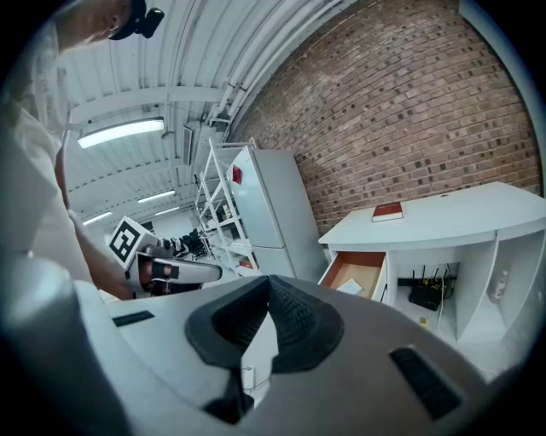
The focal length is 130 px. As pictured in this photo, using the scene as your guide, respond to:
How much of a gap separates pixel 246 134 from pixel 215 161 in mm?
891

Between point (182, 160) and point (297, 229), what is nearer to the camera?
point (297, 229)

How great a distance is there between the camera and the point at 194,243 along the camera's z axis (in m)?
4.74

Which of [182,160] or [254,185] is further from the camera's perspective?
[182,160]

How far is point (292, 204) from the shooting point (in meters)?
1.14

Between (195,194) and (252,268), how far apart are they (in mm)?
4022

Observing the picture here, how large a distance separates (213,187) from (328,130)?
2.46 metres

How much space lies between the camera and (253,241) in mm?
1289

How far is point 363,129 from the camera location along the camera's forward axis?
0.75 m

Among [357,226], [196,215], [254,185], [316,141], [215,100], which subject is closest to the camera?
[357,226]

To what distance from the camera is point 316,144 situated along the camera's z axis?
3.608 ft

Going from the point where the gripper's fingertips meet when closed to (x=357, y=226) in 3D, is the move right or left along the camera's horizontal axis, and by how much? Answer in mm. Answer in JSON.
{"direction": "right", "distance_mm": 512}

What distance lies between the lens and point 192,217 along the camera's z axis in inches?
193.79

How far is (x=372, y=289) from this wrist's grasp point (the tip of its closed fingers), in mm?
707

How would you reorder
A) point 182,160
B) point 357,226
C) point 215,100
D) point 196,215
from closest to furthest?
point 357,226
point 215,100
point 182,160
point 196,215

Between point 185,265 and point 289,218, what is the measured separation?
0.98 metres

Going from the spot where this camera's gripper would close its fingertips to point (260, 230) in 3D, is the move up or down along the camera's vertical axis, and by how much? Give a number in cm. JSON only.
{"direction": "down", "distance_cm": 8.6}

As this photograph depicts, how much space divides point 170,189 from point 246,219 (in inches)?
176.23

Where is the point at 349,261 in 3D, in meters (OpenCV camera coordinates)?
(0.492, 0.296, 0.707)

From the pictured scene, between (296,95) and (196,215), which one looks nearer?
(296,95)

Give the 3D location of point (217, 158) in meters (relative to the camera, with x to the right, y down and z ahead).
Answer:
(-0.598, -0.626, 1.316)

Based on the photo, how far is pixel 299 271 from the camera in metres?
1.06

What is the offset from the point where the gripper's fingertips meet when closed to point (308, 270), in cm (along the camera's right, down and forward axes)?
(36.2, 47.3, 102.5)

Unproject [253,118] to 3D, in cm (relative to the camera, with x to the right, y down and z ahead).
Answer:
(-24.3, -139.3, 160.9)

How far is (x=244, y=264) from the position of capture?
6.808 feet

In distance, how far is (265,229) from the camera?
42.12 inches

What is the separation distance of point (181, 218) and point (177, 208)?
0.51 metres
